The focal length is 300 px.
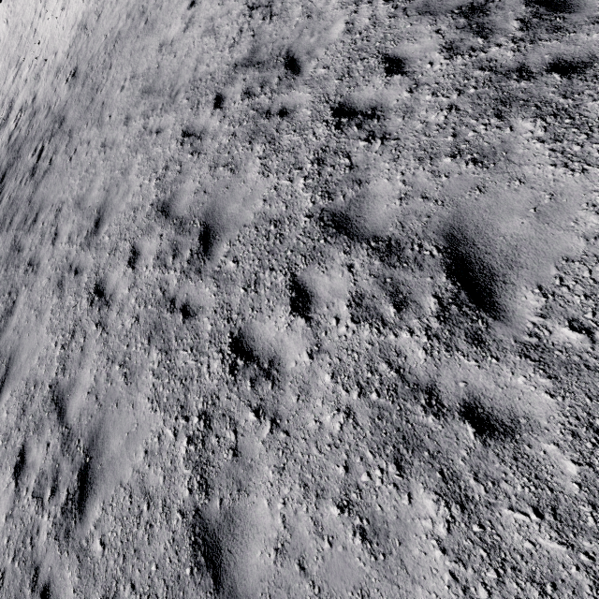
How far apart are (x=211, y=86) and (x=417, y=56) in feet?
16.8

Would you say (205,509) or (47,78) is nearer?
(205,509)

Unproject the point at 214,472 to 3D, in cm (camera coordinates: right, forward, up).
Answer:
(-100, 353, -203)

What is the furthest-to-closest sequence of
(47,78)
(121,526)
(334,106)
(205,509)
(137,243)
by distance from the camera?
(47,78)
(137,243)
(334,106)
(121,526)
(205,509)

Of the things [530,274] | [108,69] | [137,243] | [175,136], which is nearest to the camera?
[530,274]

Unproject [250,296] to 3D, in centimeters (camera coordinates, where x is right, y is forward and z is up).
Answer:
(-71, 432, 5)

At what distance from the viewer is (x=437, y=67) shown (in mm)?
4359

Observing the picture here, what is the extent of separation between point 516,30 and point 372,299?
13.6 feet

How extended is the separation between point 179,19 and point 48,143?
7192 millimetres

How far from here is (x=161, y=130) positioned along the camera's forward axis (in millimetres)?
7789

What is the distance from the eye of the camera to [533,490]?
2299 millimetres

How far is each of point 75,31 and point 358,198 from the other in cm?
2259

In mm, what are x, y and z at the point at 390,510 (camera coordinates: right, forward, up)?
(806, 2646, -1865)

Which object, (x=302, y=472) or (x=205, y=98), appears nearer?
(x=302, y=472)

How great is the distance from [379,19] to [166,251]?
5751 mm

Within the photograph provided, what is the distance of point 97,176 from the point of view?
337 inches

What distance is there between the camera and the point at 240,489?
3.32 metres

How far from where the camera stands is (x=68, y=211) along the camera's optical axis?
857 centimetres

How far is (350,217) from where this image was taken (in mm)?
4059

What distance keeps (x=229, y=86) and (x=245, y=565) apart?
870 centimetres

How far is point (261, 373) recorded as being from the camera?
375 centimetres

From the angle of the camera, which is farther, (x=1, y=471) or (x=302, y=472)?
(x=1, y=471)

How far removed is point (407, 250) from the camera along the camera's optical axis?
11.5 ft
